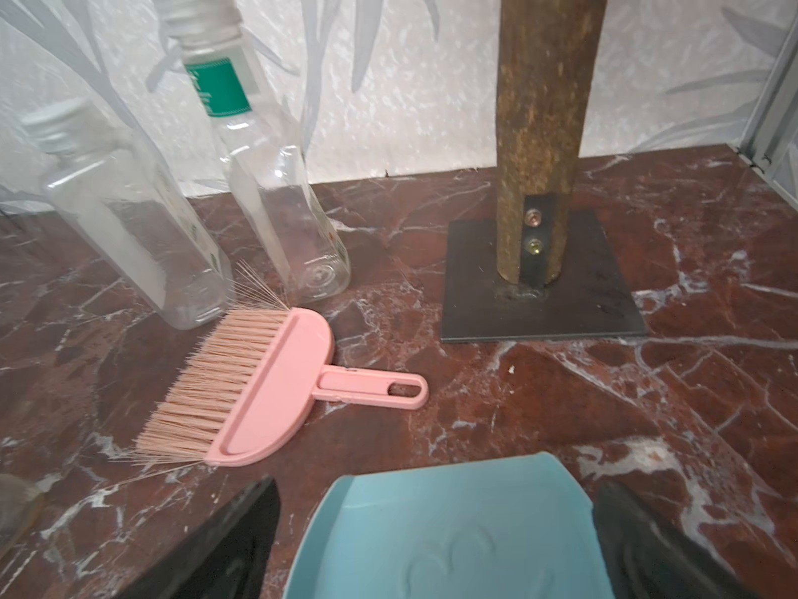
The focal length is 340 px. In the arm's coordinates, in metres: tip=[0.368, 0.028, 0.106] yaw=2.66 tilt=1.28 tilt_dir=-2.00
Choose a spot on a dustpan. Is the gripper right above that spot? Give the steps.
Dustpan: pixel (447, 534)
Going straight down, the gripper lands at: (467, 570)
Gap right in the picture ≈ -0.010 m
Gap up in the picture ≈ 0.014 m
Picture right, in the arm's axes = (cos(yaw), sin(yaw)) = (cos(2.66), sin(2.66)) = (-0.886, 0.463)
Picture up, in the arm's axes = (-sin(yaw), cos(yaw)) = (-0.463, -0.886)
Move = gap right × picture right + gap up × picture up = -0.010 × (-0.886, 0.463) + 0.014 × (-0.463, -0.886) = (0.002, -0.017) m
Goal = tip + move = (0.368, 0.028) + (0.002, -0.017) = (0.370, 0.011) m
Distance to move = √(0.002² + (-0.017)²) = 0.017 m
Lined up (within 0.02 m)? 0.017 < 0.02, so yes
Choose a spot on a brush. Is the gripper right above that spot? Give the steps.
Brush: pixel (257, 384)
Going straight down, the gripper lands at: (467, 570)
Gap right in the picture ≈ -0.147 m
Gap up in the picture ≈ 0.105 m
Picture right, in the arm's axes = (cos(yaw), sin(yaw)) = (cos(2.66), sin(2.66)) = (-0.886, 0.463)
Picture up, in the arm's axes = (-sin(yaw), cos(yaw)) = (-0.463, -0.886)
Move = gap right × picture right + gap up × picture up = -0.147 × (-0.886, 0.463) + 0.105 × (-0.463, -0.886) = (0.082, -0.161) m
Goal = tip + move = (0.368, 0.028) + (0.082, -0.161) = (0.450, -0.133) m
Distance to move = √(0.082² + (-0.161)²) = 0.181 m
Lined up (within 0.02 m)? 0.181 ≥ 0.02, so no
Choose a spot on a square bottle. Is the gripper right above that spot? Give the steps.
Square bottle: pixel (130, 222)
Going straight down, the gripper lands at: (467, 570)
Gap right in the picture ≈ -0.225 m
Gap up in the picture ≈ 0.178 m
Picture right, in the arm's axes = (cos(yaw), sin(yaw)) = (cos(2.66), sin(2.66)) = (-0.886, 0.463)
Picture up, in the arm's axes = (-sin(yaw), cos(yaw)) = (-0.463, -0.886)
Move = gap right × picture right + gap up × picture up = -0.225 × (-0.886, 0.463) + 0.178 × (-0.463, -0.886) = (0.117, -0.262) m
Goal = tip + move = (0.368, 0.028) + (0.117, -0.262) = (0.485, -0.234) m
Distance to move = √(0.117² + (-0.262)²) = 0.287 m
Lined up (within 0.02 m)? 0.287 ≥ 0.02, so no
